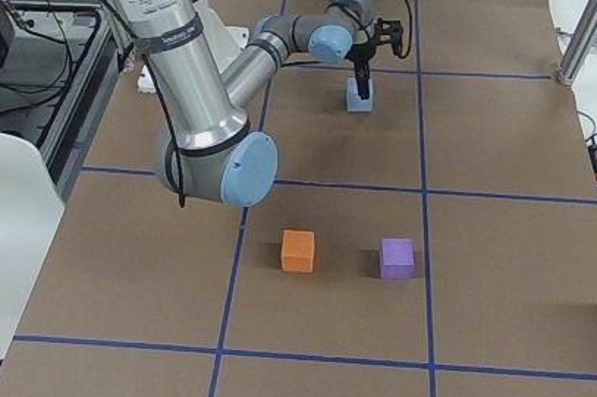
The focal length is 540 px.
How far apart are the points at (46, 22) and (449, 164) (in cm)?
232.9
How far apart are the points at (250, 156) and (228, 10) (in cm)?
98.2
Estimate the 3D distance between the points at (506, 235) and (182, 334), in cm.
70.3
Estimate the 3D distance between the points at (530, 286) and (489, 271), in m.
0.084
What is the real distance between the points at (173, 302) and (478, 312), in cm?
60.3
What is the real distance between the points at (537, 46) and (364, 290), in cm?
91.4
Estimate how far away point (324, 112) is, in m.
1.377
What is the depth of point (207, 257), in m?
1.135
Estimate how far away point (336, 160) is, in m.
1.286
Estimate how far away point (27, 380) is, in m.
0.986
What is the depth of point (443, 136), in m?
1.333
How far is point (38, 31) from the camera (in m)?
2.669
